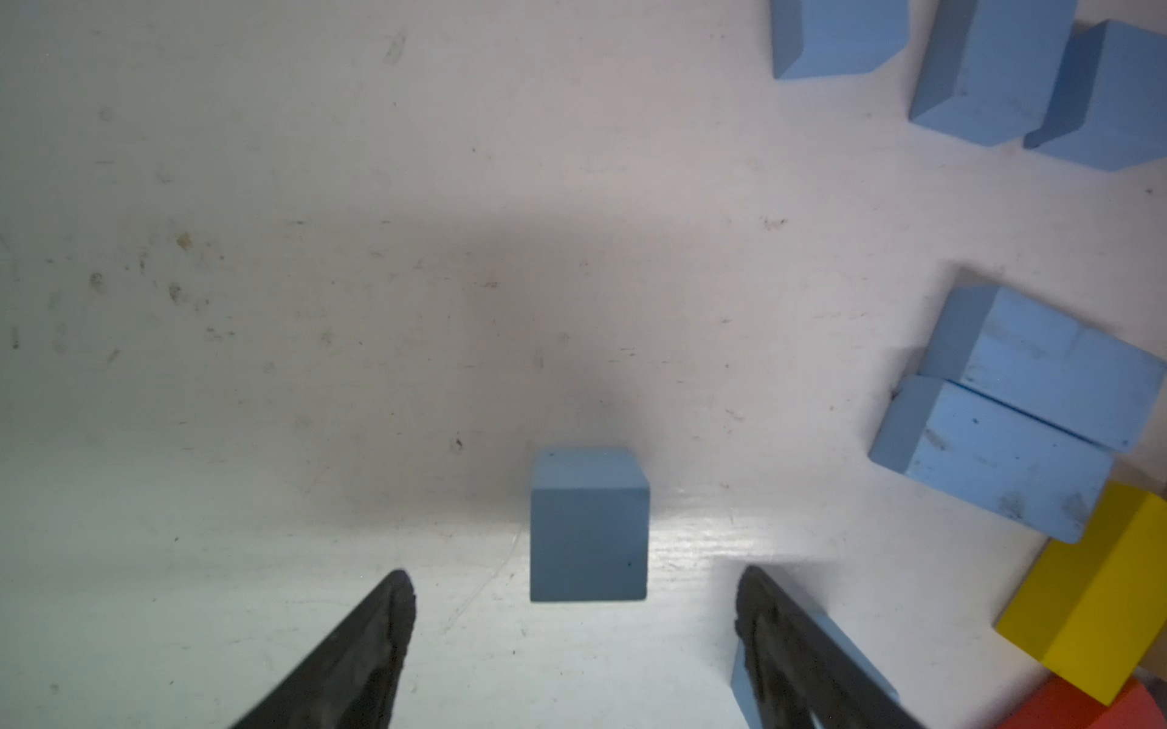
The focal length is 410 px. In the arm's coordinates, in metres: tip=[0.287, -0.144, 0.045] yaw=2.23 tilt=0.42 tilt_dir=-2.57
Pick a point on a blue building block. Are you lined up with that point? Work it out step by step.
Blue building block: pixel (589, 484)
Going straight down, the gripper lands at: (575, 568)
Offset right in the image ≈ 0.004 m
Offset up in the image ≈ 0.020 m
Image right, in the arm's axes = (cos(yaw), sin(yaw)) = (cos(2.23), sin(2.23)) = (-0.612, 0.790)
Image up, in the arm's axes = (-sin(yaw), cos(yaw)) = (-0.790, -0.612)
Move = offset right × image right + offset up × image up = 0.004 × (-0.612, 0.790) + 0.020 × (-0.790, -0.612) = (-0.018, -0.009) m
Target = tip + move = (0.287, -0.144) + (-0.018, -0.009) = (0.269, -0.153) m
Distance to move = √((-0.018)² + (-0.009)²) = 0.02012 m
Lined up (within 0.02 m)? 0.02012 ≥ 0.02, so no
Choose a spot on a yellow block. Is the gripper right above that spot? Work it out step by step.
Yellow block: pixel (1059, 618)
Going straight down, the gripper lands at: (575, 568)
Offset right in the image ≈ 0.152 m
Offset up in the image ≈ -0.027 m
Image right, in the arm's axes = (cos(yaw), sin(yaw)) = (cos(2.23), sin(2.23)) = (-0.612, 0.790)
Image up, in the arm's axes = (-sin(yaw), cos(yaw)) = (-0.790, -0.612)
Move = offset right × image right + offset up × image up = 0.152 × (-0.612, 0.790) + (-0.027) × (-0.790, -0.612) = (-0.072, 0.137) m
Target = tip + move = (0.287, -0.144) + (-0.072, 0.137) = (0.215, -0.007) m
Distance to move = √((-0.072)² + 0.137²) = 0.155 m
Lined up (within 0.02 m)? 0.155 ≥ 0.02, so no
